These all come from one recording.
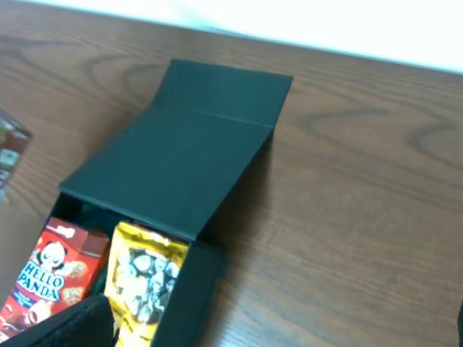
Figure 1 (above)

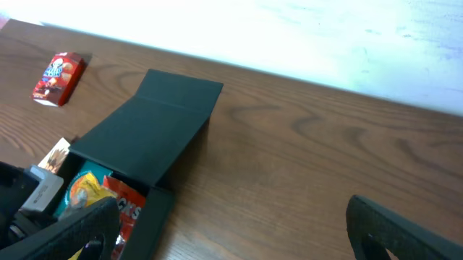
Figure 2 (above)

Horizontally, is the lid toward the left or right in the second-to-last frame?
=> left
